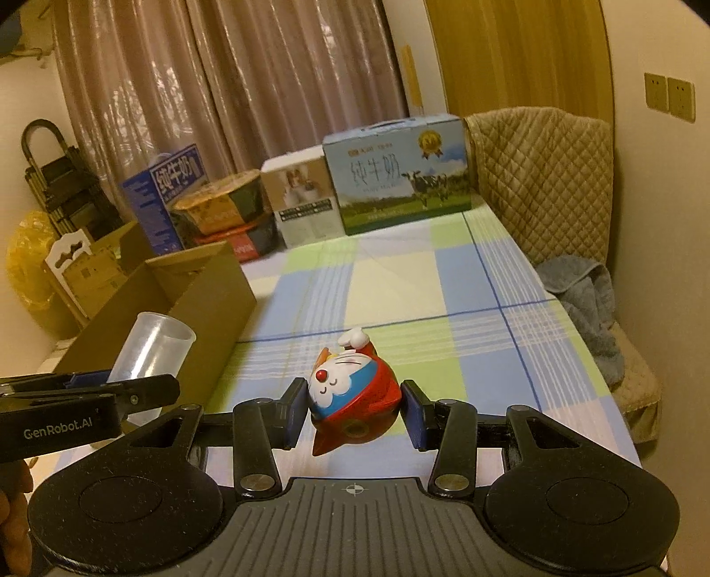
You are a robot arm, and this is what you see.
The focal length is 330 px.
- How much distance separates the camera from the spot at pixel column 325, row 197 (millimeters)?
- ~636mm
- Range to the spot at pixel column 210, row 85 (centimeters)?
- ~121.1cm
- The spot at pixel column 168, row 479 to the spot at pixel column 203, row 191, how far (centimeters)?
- ~71.0cm
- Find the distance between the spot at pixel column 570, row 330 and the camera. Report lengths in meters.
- ~0.362m
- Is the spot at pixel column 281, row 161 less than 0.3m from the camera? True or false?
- false
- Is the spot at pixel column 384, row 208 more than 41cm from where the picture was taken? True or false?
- true
